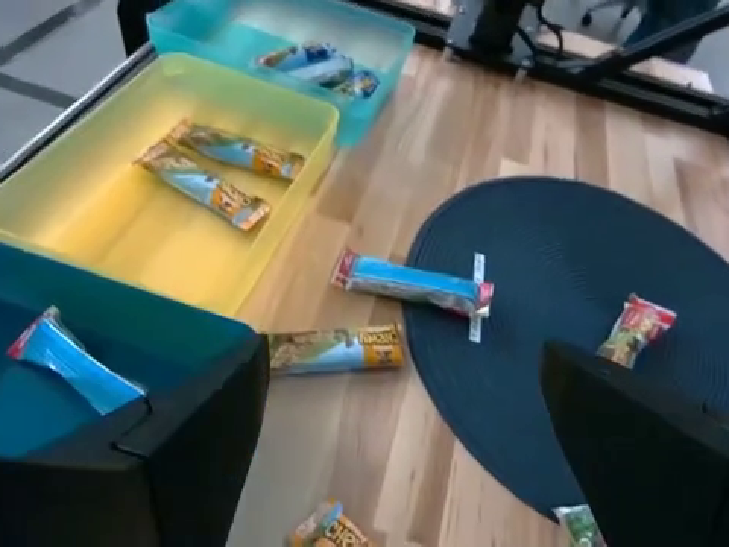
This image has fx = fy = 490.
Q: If this photo were rotated 90 degrees clockwise, would the yellow plastic tray near (82, 207) end up nearer the bottom or top?
A. bottom
B. top
A: B
Q: If I add a logo on one half, which half makes it overlap the part of the yellow plastic tray near (82, 207), left or right?
A. left
B. right
A: A
